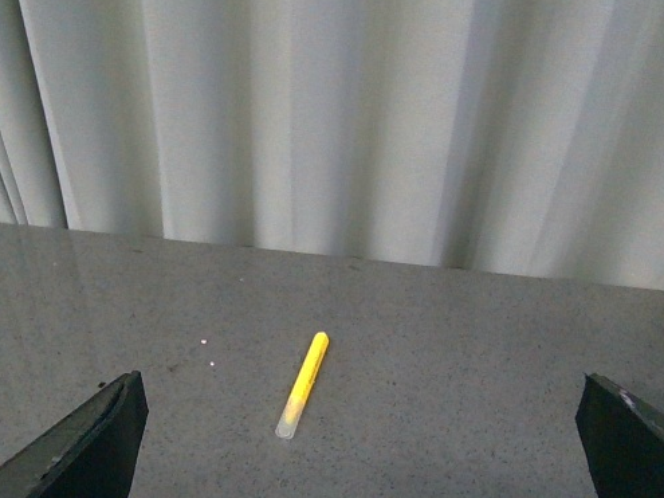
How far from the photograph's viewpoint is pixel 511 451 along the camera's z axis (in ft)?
1.42

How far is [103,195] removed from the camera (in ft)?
2.31

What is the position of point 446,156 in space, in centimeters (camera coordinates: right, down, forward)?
(12.8, -10.3, 61.7)

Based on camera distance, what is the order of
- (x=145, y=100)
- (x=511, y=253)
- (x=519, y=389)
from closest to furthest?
1. (x=519, y=389)
2. (x=145, y=100)
3. (x=511, y=253)

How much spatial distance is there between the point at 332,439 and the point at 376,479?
0.167 ft

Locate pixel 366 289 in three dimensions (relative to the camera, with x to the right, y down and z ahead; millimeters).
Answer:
(41, 49, 643)

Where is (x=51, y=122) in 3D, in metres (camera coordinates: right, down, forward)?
(-0.337, -0.152, 0.636)

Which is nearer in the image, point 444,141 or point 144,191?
point 444,141

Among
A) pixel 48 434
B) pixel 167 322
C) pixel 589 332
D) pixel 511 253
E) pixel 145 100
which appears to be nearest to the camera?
pixel 48 434

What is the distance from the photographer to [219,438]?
16.62 inches

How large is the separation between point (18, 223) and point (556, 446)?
0.71 metres

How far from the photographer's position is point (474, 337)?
57.0 centimetres

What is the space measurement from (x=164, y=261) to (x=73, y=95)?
0.22 meters

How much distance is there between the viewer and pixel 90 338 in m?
0.52

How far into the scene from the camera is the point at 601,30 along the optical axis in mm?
540

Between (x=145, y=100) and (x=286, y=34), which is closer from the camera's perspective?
(x=286, y=34)

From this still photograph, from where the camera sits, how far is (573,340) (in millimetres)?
581

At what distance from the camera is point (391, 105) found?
1.998 feet

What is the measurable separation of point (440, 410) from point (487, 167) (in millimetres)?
314

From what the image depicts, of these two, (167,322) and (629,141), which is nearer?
(167,322)

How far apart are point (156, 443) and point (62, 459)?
14.95 inches

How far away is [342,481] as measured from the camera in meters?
0.40

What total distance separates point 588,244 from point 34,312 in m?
0.66
